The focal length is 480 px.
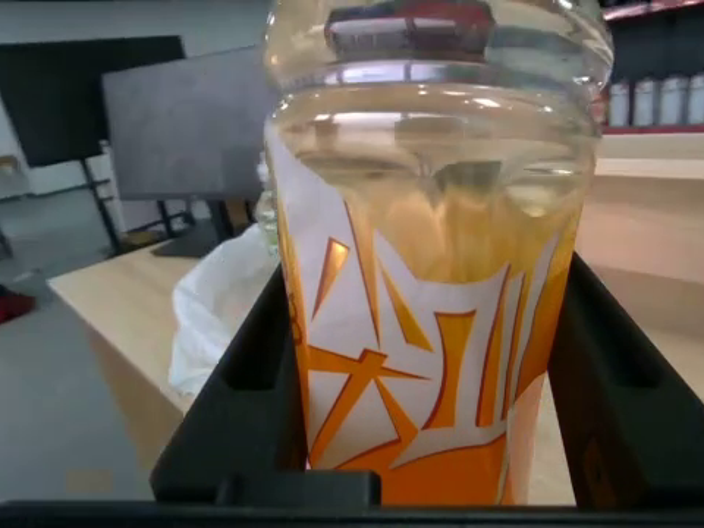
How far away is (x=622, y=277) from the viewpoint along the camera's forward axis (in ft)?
1.985

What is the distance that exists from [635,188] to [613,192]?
3.0cm

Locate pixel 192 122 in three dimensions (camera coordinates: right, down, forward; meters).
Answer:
(-0.338, -0.302, 1.049)

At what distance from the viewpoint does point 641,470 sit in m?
0.062

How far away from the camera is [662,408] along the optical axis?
2.78 inches

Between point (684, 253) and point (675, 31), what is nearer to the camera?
point (684, 253)

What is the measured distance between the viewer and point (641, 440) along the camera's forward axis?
0.217 feet

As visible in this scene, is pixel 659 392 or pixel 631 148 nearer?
pixel 659 392

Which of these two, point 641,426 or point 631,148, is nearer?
point 641,426

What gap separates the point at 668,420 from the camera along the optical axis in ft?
0.225

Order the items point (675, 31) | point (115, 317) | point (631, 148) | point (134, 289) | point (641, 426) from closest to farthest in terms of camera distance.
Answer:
point (641, 426) < point (631, 148) < point (115, 317) < point (134, 289) < point (675, 31)

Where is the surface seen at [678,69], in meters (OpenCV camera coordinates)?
(1.248, -0.746, 1.724)

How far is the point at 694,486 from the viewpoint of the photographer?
5.9cm

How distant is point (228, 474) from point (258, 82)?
957mm

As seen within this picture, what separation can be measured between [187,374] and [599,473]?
513 mm

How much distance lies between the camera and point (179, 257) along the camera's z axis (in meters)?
1.117

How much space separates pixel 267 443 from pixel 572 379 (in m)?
0.057

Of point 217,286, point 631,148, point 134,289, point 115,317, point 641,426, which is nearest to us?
point 641,426

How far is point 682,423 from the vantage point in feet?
0.222

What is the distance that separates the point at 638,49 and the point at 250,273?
1.922 metres

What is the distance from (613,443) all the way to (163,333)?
0.736 m

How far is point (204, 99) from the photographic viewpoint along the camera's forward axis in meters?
1.018

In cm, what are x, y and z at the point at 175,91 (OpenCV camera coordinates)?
(-38.0, -37.3, 106.5)
